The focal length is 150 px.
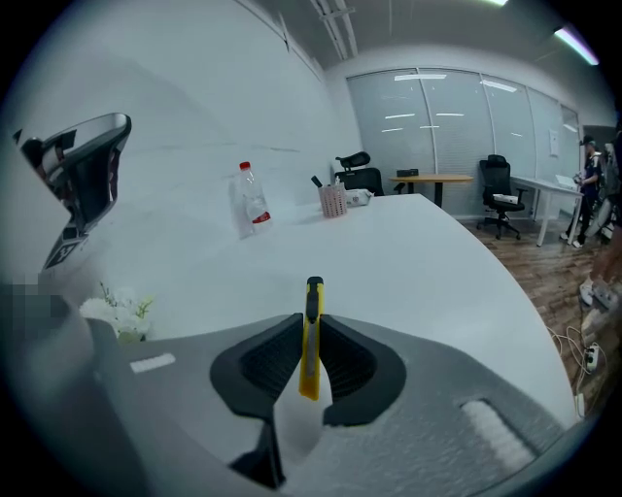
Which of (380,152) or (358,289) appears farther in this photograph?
(380,152)

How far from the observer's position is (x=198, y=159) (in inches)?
12.04

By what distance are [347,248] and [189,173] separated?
42.6cm

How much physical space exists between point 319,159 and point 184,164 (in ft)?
3.413

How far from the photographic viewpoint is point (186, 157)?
0.897 feet

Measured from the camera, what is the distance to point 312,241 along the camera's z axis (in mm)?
320

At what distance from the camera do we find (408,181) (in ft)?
3.986

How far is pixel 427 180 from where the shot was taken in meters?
1.047

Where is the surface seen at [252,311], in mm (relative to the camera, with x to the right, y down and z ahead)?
(-73, 80, 164)

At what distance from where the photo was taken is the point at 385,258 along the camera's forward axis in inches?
8.15

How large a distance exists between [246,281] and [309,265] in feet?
0.352

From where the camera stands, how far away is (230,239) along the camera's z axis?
422 millimetres

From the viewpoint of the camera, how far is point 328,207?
0.445 m

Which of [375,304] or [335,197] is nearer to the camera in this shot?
[375,304]

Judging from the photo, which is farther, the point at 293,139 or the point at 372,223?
the point at 293,139

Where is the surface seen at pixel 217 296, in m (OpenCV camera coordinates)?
(-0.148, 0.079, 0.200)

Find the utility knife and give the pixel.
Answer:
(311, 334)

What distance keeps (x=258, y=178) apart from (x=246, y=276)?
43.1 cm
